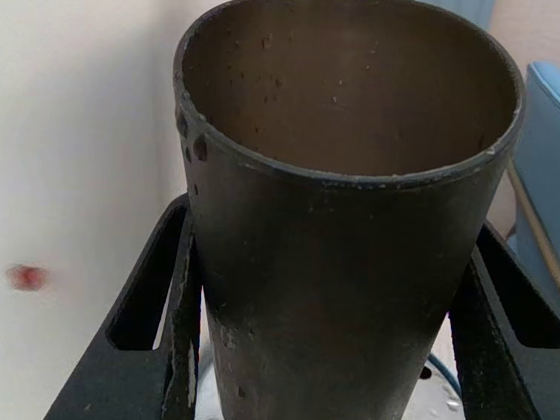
**Question:** Pick the nearer of the spot at pixel (266, 222) and the spot at pixel (66, 49).
**Answer:** The spot at pixel (266, 222) is nearer the lens.

**Question:** Which of the spot at pixel (298, 46) or the spot at pixel (86, 320) is the shorter distance from the camera?
**Answer:** The spot at pixel (298, 46) is nearer.

**Question:** Camera-wise, the spot at pixel (348, 57) or the spot at pixel (531, 230), which is closer?
**Answer:** Going with the spot at pixel (348, 57).

**Question:** Find out if the spot at pixel (530, 25) is farther than 600 millimeters from the camera
**Answer:** yes

**Question:** Estimate the true distance between the spot at pixel (298, 46) and the spot at pixel (531, 230). Roughly is fine.
**Answer:** About 825 millimeters.

**Question:** Find the distance between the spot at pixel (530, 25) and the spot at pixel (86, 320). Roughly is fine.
**Answer:** 1100 millimeters

